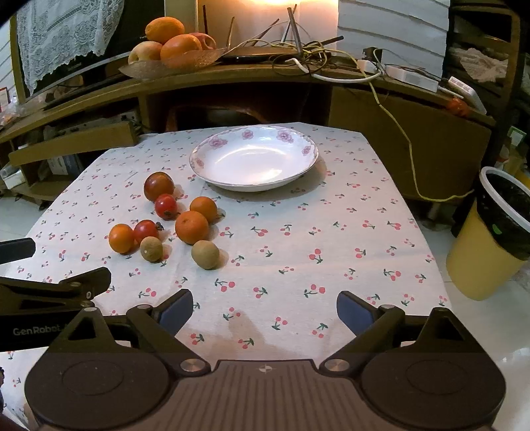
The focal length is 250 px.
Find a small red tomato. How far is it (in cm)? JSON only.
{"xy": [164, 204], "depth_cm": 26.8}
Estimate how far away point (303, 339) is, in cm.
17.5
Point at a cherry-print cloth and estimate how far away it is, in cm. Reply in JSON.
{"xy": [337, 229], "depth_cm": 25.5}
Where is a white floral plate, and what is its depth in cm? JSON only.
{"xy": [252, 157], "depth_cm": 35.7}
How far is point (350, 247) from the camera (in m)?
0.24
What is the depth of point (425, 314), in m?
0.18
